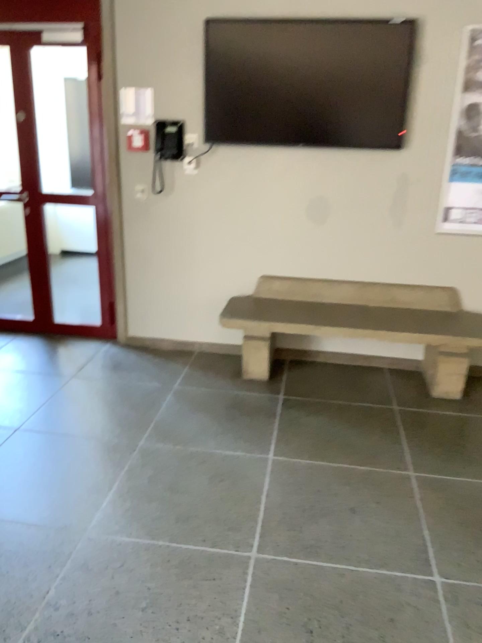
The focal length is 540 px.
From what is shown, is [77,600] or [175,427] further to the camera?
[175,427]

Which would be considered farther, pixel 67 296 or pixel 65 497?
pixel 67 296

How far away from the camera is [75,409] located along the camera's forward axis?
3125 mm

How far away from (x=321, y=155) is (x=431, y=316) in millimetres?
1254

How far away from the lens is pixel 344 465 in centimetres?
266

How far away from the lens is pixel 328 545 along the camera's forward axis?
7.02ft

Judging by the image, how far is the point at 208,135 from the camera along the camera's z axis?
3539mm

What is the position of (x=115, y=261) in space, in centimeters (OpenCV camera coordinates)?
(-92, -39, 397)

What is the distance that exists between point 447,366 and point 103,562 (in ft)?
7.36

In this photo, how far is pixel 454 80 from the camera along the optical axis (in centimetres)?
323

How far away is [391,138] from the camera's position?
3318 mm

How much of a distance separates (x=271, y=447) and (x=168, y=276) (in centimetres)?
164

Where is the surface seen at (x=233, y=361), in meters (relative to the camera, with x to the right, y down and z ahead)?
(-0.05, 0.34, 3.85)

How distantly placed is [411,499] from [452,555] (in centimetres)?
33

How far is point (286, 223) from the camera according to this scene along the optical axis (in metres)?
3.69

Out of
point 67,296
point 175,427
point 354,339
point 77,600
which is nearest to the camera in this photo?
point 77,600

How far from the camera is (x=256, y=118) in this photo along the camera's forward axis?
3439mm

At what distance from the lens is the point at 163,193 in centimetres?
374

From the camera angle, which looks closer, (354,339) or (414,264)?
(354,339)

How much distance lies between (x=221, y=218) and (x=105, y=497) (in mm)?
2059

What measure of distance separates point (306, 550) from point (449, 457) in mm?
1040

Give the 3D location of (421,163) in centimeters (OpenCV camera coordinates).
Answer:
(115, -96, 341)

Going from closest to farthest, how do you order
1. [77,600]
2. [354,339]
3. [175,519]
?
1. [77,600]
2. [175,519]
3. [354,339]
